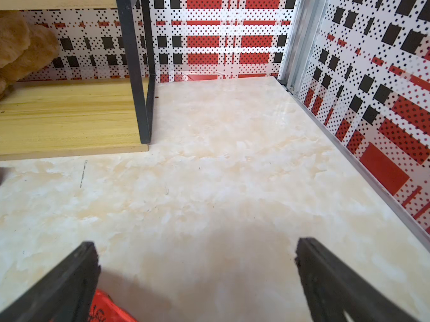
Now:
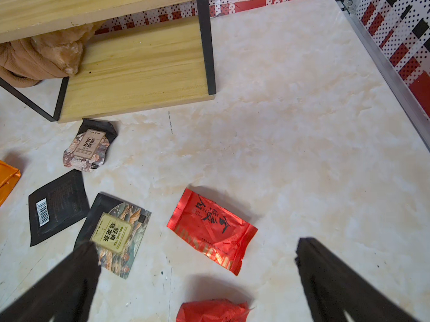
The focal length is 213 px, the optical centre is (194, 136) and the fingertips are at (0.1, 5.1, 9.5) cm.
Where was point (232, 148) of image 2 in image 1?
[159, 209]
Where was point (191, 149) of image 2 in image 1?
[101, 210]
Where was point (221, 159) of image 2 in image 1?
[140, 225]
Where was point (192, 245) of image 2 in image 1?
out of view
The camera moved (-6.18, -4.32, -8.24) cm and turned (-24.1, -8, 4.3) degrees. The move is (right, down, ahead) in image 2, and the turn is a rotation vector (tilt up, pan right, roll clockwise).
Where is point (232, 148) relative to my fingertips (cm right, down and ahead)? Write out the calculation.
In image 1: (159, 209)
Lens distortion: small
Without the rotation = (159, 209) rotated by (24.1, 8, -4.3) degrees = (192, 117)
Shift in x = 192 − 232 = -40 px
Pixels from centre = 192 − 194 = -2 px
Depth = (focal length × move right − pixels from centre × move ahead) ÷ shift = (213 × (-6.18) − (-2) × (-8.24)) ÷ (-40) = (-1316.34 − 16.48) ÷ (-40) = -1332.82 ÷ (-40) = 33.3 cm
Right of the camera ≈ 5.9 cm
Down from the camera ≈ 1.7 cm
Offset = (right, down, depth) − fingertips = (5.9, 1.7, 33.3) − (0.1, 5.1, 9.5) = (5.8, -3.4, 23.8) cm
Between the fingers? no
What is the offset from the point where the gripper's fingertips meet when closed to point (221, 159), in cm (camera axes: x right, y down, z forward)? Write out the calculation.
In image 1: (140, 225)
Lens distortion: small
Without the rotation = (140, 225) rotated by (24.1, 8, -4.3) degrees = (177, 132)
Shift in x = 177 − 221 = -44 px
Pixels from centre = 177 − 194 = -17 px
Depth = (focal length × move right − pixels from centre × move ahead) ÷ shift = (213 × (-6.18) − (-17) × (-8.24)) ÷ (-44) = (-1316.34 − 140.08) ÷ (-44) = -1456.42 ÷ (-44) = 33.1 cm
Right of the camera ≈ 4.2 cm
Down from the camera ≈ 3.3 cm
Offset = (right, down, depth) − fingertips = (4.2, 3.3, 33.1) − (0.1, 5.1, 9.5) = (4.1, -1.8, 23.6) cm
Between the fingers? no
